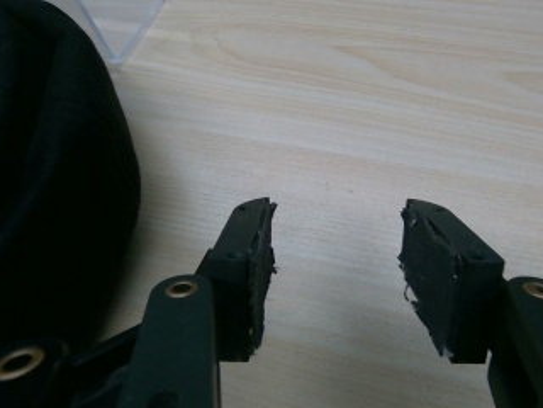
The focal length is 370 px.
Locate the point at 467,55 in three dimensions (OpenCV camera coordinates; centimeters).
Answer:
(10.5, -8.0, 18.8)

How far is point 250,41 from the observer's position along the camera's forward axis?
21.1 cm

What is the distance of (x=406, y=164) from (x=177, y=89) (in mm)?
124

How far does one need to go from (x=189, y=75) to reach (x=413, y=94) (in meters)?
0.119

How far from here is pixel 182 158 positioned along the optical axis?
0.177 meters

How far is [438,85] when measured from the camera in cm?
18.1

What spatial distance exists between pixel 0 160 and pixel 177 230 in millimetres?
69

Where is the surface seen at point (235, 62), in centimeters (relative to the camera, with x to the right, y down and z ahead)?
(-1.9, -7.8, 20.5)

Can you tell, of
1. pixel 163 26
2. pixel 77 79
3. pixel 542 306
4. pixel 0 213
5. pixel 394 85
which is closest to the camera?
pixel 542 306

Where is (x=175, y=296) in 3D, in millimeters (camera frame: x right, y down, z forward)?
(-17, 16, 67)

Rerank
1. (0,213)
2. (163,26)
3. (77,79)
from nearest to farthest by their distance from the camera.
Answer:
(0,213) → (77,79) → (163,26)

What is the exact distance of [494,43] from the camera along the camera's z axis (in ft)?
0.624

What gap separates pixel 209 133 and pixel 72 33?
6.7 centimetres

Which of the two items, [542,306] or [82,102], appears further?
[82,102]

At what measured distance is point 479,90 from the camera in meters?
0.176

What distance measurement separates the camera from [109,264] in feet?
0.442

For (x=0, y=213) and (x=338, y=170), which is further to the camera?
(x=338, y=170)

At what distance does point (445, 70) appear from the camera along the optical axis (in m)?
0.185

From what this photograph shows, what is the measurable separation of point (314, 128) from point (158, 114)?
80 millimetres

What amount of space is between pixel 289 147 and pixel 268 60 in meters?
0.061

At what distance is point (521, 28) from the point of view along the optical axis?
19.4 cm

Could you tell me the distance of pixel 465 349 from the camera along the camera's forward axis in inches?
2.72

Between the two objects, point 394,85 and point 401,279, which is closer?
point 401,279
